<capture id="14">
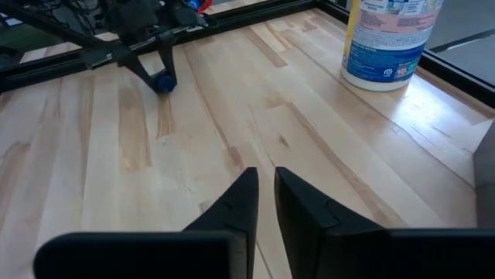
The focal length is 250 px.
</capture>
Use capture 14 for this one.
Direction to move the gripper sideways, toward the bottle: right.
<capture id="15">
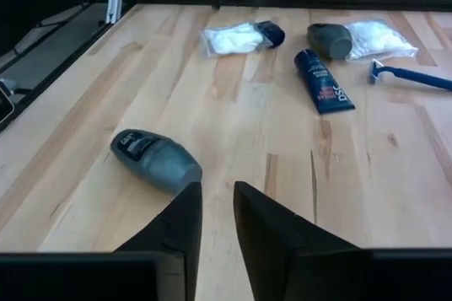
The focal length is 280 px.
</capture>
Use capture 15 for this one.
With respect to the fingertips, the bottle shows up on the left side of the frame.
